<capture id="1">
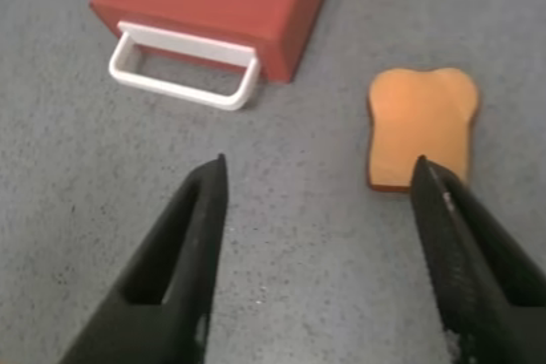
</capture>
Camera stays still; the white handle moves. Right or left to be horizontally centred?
right

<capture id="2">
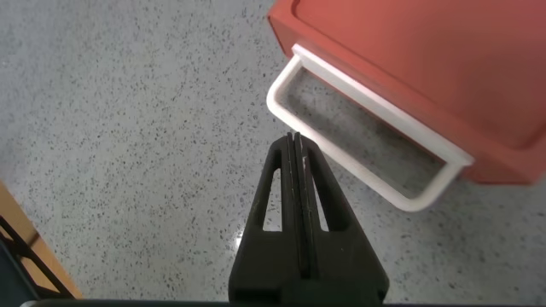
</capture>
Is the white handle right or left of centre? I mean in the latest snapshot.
right

